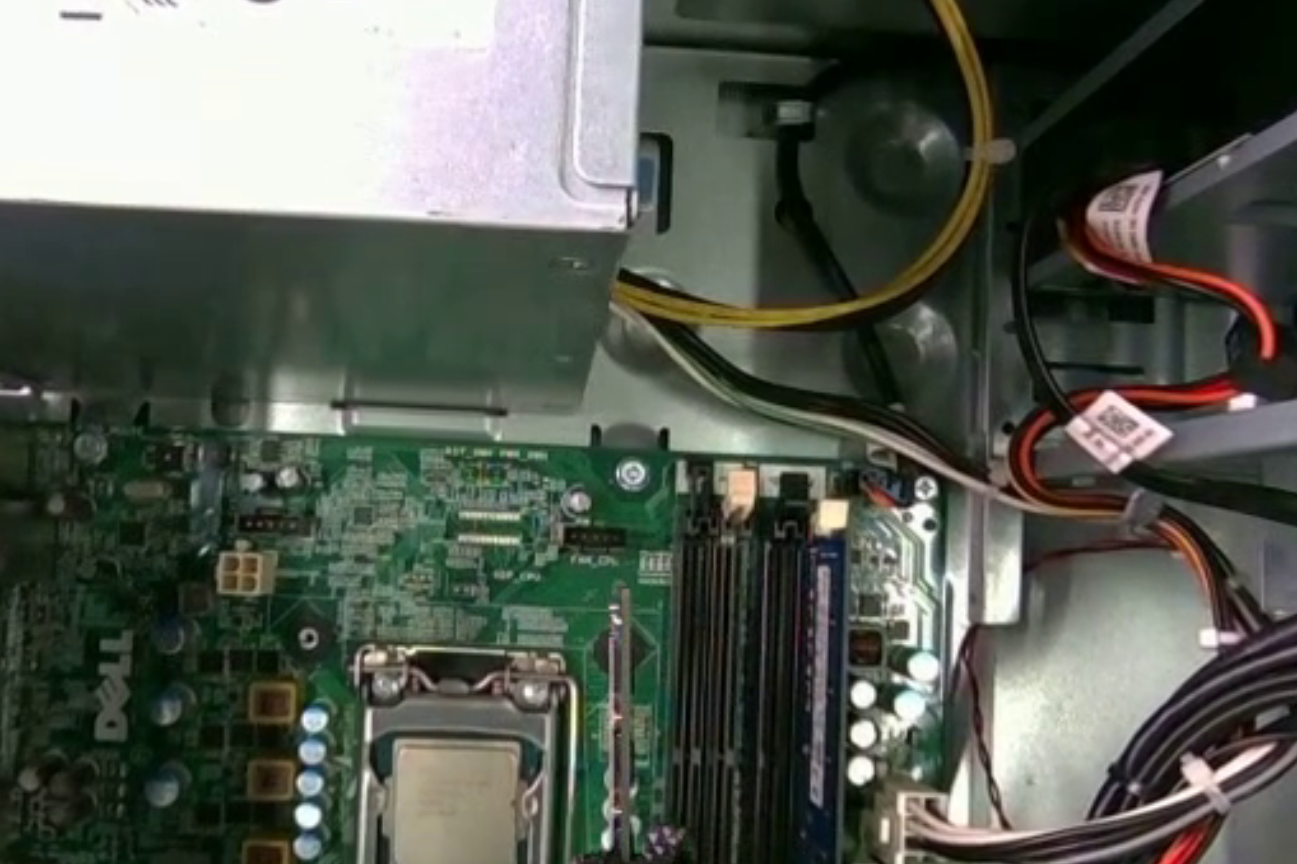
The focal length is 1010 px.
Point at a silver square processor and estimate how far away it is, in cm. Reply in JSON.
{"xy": [452, 791], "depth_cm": 23.7}
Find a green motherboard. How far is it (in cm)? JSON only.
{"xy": [304, 676], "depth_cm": 24.3}
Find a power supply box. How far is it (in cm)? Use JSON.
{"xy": [164, 136], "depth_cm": 10.6}
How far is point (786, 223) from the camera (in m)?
0.26
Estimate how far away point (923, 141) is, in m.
0.27
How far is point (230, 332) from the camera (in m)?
0.17
